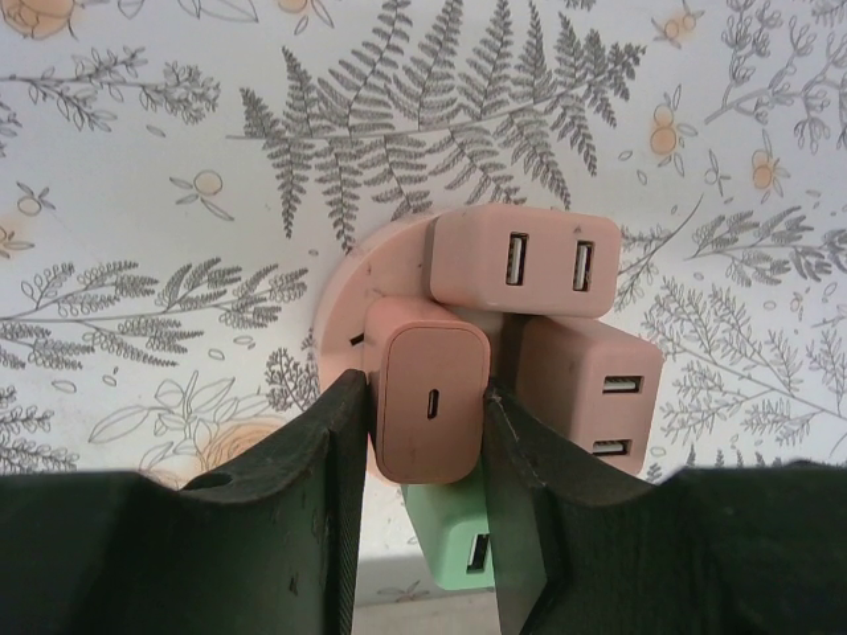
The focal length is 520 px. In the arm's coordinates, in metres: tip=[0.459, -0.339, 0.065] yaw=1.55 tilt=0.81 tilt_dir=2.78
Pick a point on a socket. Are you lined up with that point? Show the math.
Socket: at (347, 285)
Going straight down, the gripper lands at: (422, 383)
Error right in the picture: about -0.018 m
Error up in the picture: about 0.027 m
Picture right, in the arm's axes = (cos(yaw), sin(yaw)) = (cos(1.55), sin(1.55)) = (0.021, 1.000)
Picture up, in the arm's axes = (-sin(yaw), cos(yaw)) = (-1.000, 0.021)
Move = error right * picture right + error up * picture up = -0.018 * (0.021, 1.000) + 0.027 * (-1.000, 0.021) = (-0.027, -0.017) m
Goal = tip + move = (0.459, -0.339) + (-0.027, -0.017) = (0.432, -0.356) m
Length of the move = sqrt((-0.027)^2 + (-0.017)^2) = 0.032 m
Lined up (within 0.02 m)? 0.032 >= 0.02, so no
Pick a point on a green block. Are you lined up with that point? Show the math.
Green block: at (457, 543)
Going straight down, the gripper lands at: (422, 383)
Error right in the picture: about 0.003 m
Error up in the picture: about -0.038 m
Picture right, in the arm's axes = (cos(yaw), sin(yaw)) = (cos(1.55), sin(1.55)) = (0.021, 1.000)
Picture up, in the arm's axes = (-sin(yaw), cos(yaw)) = (-1.000, 0.021)
Move = error right * picture right + error up * picture up = 0.003 * (0.021, 1.000) + (-0.038) * (-1.000, 0.021) = (0.038, 0.002) m
Goal = tip + move = (0.459, -0.339) + (0.038, 0.002) = (0.497, -0.337) m
Length of the move = sqrt(0.038^2 + 0.002^2) = 0.038 m
Lined up (within 0.02 m)? 0.038 >= 0.02, so no
